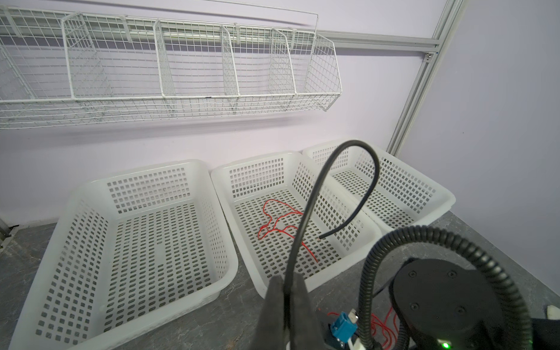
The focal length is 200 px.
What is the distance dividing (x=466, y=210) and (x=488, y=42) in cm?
45.2

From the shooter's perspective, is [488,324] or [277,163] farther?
[277,163]

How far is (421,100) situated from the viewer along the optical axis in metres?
0.701

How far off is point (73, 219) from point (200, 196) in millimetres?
234

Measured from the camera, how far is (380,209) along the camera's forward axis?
587 mm

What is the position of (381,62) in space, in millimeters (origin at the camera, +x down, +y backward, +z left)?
(-320, -606, -310)

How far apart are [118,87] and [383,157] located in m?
0.710

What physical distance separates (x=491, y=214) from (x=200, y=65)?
861 millimetres

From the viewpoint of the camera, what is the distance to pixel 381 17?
526mm

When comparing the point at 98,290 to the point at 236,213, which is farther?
the point at 236,213

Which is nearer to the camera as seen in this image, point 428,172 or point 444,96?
point 444,96

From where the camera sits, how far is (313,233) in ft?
1.648

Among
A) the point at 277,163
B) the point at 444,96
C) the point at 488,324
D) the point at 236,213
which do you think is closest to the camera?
the point at 488,324

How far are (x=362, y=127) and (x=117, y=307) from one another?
785 millimetres

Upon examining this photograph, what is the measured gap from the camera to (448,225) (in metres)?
0.567

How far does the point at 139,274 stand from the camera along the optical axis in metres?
0.400

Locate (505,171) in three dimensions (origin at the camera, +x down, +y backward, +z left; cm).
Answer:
(-1.0, -53.4, -60.9)

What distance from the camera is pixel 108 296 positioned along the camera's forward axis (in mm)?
368

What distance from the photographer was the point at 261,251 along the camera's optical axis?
0.455 metres

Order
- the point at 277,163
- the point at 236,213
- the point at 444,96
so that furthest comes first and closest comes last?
the point at 444,96
the point at 277,163
the point at 236,213

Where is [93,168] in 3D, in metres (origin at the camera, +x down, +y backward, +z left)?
(-0.014, -0.484, 0.442)

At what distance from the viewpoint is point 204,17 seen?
400mm

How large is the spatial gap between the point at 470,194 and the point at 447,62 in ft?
1.285
